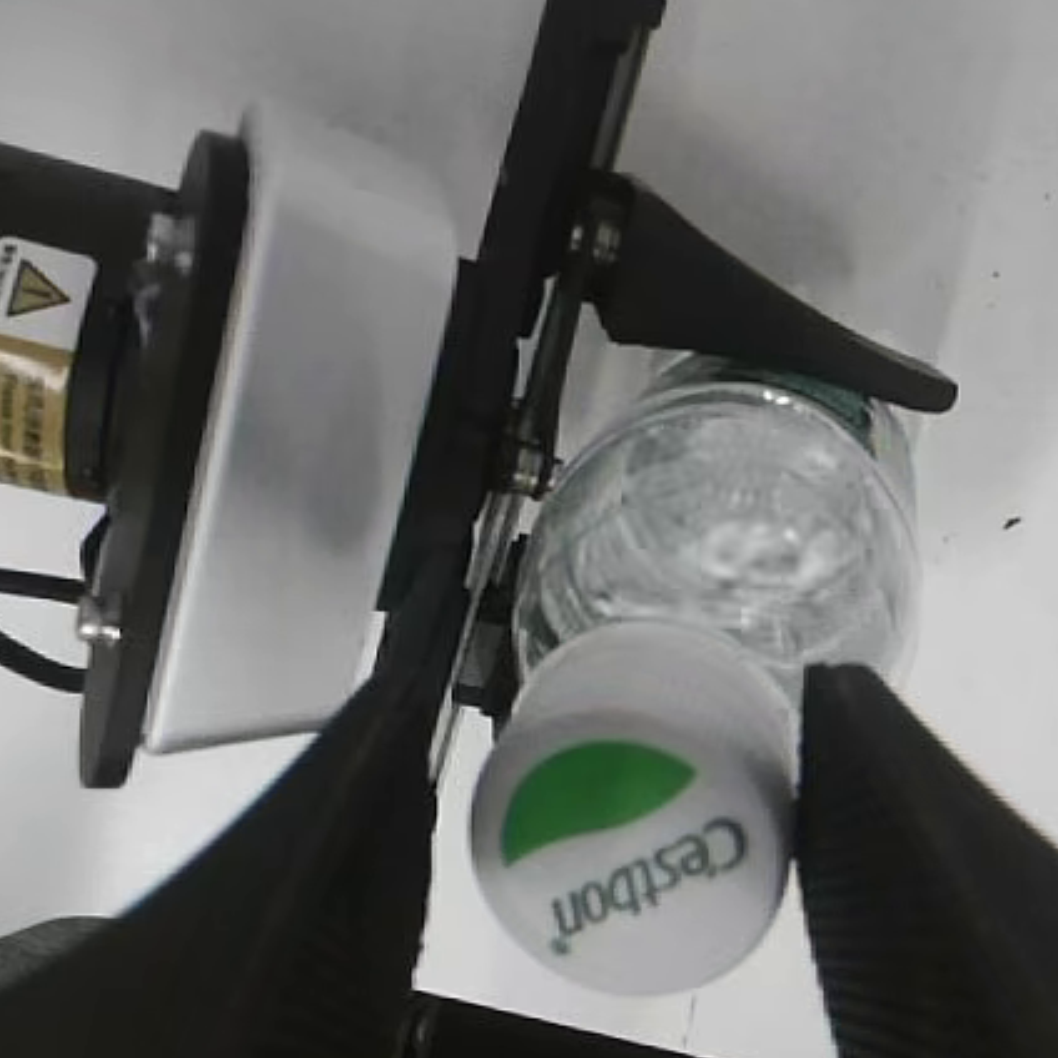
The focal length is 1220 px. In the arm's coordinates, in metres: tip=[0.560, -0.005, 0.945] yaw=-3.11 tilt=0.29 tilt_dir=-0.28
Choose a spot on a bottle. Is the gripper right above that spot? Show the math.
Bottle: at (747, 512)
Spot straight below the gripper: (616, 759)
Offset right in the image ≈ 0.004 m
Offset up in the image ≈ 0.007 m
Image right, in the arm's axes = (cos(yaw), sin(yaw)) = (cos(-3.11), sin(-3.11)) = (-1.000, -0.032)
Image up, in the arm's axes = (-sin(yaw), cos(yaw)) = (0.032, -1.000)
Move = offset right × image right + offset up × image up = 0.004 × (-1.000, -0.032) + 0.007 × (0.032, -1.000) = (-0.004, -0.007) m
Goal = tip + move = (0.560, -0.005) + (-0.004, -0.007) = (0.556, -0.012) m
Length of the move = √((-0.004)² + (-0.007)²) = 0.008 m
Lined up (within 0.02 m)? 0.008 < 0.02, so yes
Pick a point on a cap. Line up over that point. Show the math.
Cap: at (627, 844)
Spot straight below the gripper: (616, 759)
Offset right in the image ≈ 0.004 m
Offset up in the image ≈ -0.001 m
Image right, in the arm's axes = (cos(yaw), sin(yaw)) = (cos(-3.11), sin(-3.11)) = (-1.000, -0.032)
Image up, in the arm's axes = (-sin(yaw), cos(yaw)) = (0.032, -1.000)
Move = offset right × image right + offset up × image up = 0.004 × (-1.000, -0.032) + (-0.001) × (0.032, -1.000) = (-0.004, 0.001) m
Goal = tip + move = (0.560, -0.005) + (-0.004, 0.001) = (0.556, -0.004) m
Length of the move = √((-0.004)² + 0.001²) = 0.004 m
Lined up before moving (within 0.02 m)? 0.004 < 0.02, so yes
